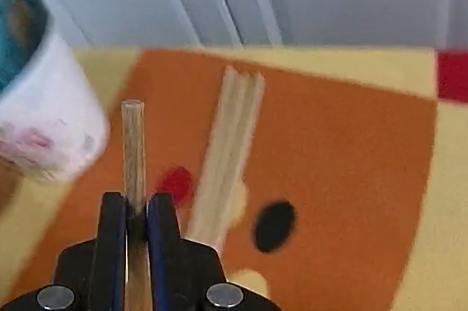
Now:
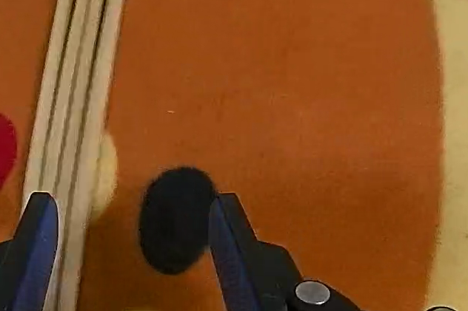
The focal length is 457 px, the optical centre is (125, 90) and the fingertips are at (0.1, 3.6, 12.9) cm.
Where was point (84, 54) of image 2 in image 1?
[232, 137]
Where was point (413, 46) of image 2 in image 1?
[419, 138]
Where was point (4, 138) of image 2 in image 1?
[184, 181]
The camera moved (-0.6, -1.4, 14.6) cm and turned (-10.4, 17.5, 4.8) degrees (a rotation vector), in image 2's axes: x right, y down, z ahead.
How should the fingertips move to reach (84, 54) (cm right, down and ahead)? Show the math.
In image 1: (232, 137)
Lens distortion: small
With the camera's turn undone = (232, 137) rotated by (10.4, -17.5, -4.8) degrees = (90, 50)
Parallax in x = 90 - 84 = 6 px, too small to triangulate
Estimated depth: about 18.1 cm
Right of the camera = (x - centre x) * depth / focal length = (84 - 125) * 18.1 / 457 = -1.6 cm
Down from the camera = (y - centre y) * depth / focal length = (54 - 90) * 18.1 / 457 = -1.4 cm
Offset = (right, down, depth) - fingertips = (-1.6, -1.4, 18.1) - (0.1, 3.6, 12.9) = (-1.7, -5.0, 5.2) cm
Is that point where the fingertips would close? no
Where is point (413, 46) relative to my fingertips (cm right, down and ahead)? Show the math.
In image 1: (419, 138)
Lens distortion: too large to triangulate
Estimated depth: about 15.1 cm
Right of the camera: about 11.2 cm
Down from the camera: about -1.7 cm
Offset = (right, down, depth) - fingertips = (11.2, -1.7, 15.1) - (0.1, 3.6, 12.9) = (11.1, -5.3, 2.2) cm
Is that point where the fingertips would close? no
